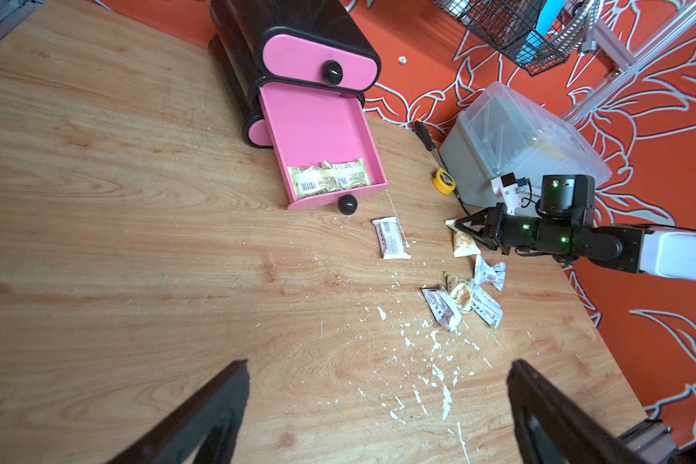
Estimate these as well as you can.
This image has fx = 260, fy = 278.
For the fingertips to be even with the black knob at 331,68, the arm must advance 35.9 centimetres.
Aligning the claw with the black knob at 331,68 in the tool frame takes 6.1 centimetres to the left and 10.7 centimetres up.
